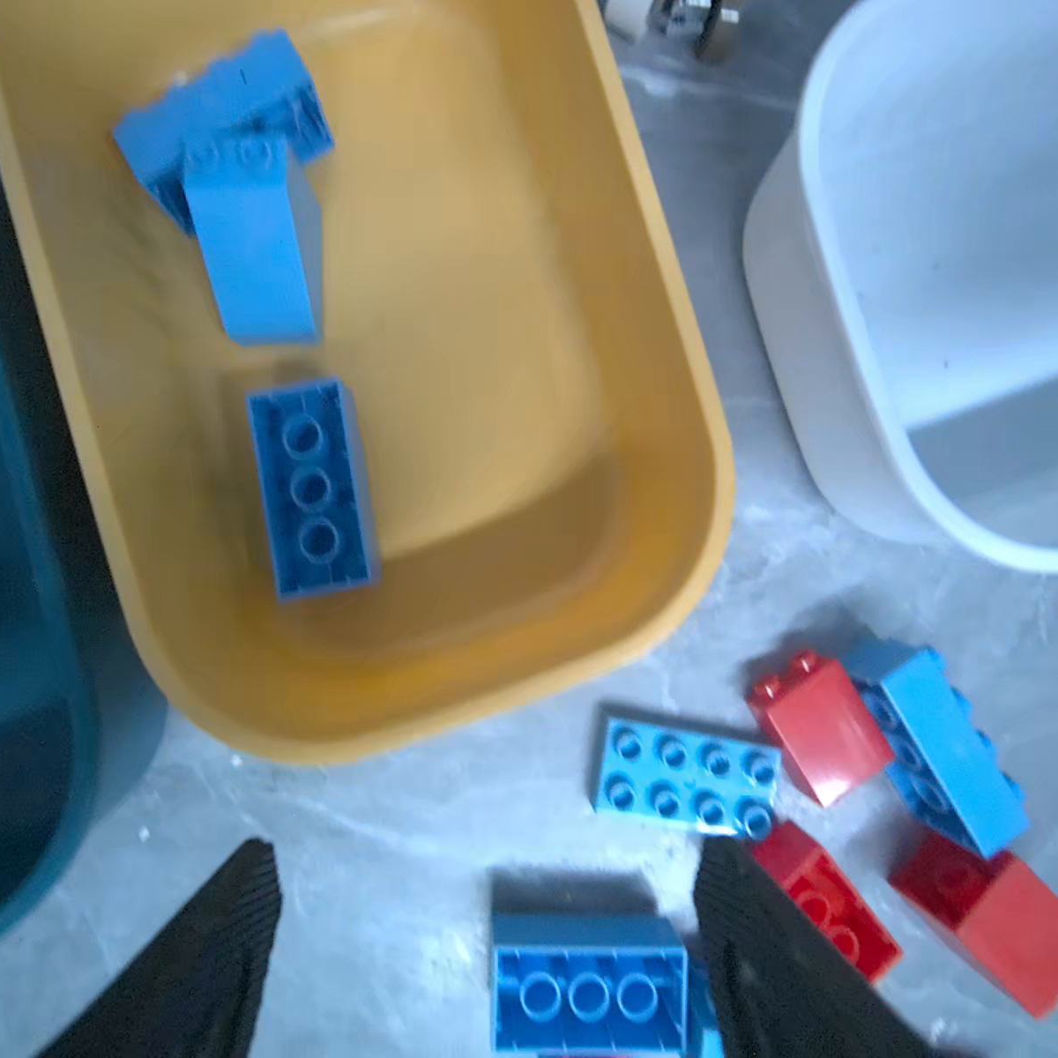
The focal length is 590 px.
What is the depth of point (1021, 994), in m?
0.189
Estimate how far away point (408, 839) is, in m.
0.213
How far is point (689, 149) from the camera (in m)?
0.231
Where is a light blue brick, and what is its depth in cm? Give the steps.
Position in the image: (676, 777)
Edge pixels: (601, 763), (774, 795)
Size in pixels = sqrt((774 - 601)**2 + (795 - 763)**2) = 176 px
Physical size ~ 6.3 cm
Distance = focal length * physical size / size in pixels = 590 * 6.3 / 176 = 21.1 cm
